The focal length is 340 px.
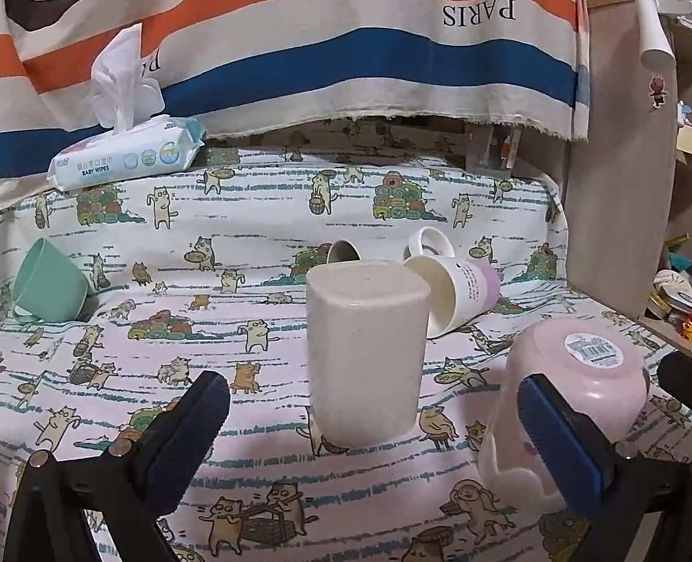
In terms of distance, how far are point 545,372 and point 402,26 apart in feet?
1.279

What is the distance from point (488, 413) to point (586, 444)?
0.177 metres

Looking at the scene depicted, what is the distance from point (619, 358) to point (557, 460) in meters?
0.098

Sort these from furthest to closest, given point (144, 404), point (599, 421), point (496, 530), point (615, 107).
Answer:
1. point (615, 107)
2. point (144, 404)
3. point (496, 530)
4. point (599, 421)

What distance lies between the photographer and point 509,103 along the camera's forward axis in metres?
0.352

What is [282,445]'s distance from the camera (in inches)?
7.84

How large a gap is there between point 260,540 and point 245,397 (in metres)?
0.120

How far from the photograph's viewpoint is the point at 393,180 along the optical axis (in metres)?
0.418

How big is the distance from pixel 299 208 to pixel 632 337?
448mm

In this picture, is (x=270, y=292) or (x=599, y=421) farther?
(x=270, y=292)

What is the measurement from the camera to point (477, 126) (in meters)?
0.428

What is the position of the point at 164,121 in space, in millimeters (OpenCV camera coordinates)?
(-226, -192, 345)

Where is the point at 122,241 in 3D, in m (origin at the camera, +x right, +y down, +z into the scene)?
(-0.280, -0.048, 0.361)

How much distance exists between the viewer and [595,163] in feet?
1.316

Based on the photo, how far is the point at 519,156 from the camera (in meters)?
0.555

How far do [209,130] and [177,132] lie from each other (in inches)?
4.04

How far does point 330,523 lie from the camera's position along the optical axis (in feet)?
0.476

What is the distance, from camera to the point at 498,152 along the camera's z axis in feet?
1.404

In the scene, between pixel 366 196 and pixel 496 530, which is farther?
pixel 366 196

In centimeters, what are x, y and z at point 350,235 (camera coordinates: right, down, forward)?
(0.5, -5.6, 42.0)

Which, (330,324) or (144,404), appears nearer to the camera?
(330,324)

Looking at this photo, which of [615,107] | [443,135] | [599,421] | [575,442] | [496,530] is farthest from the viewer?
[443,135]

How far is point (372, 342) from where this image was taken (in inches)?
6.77
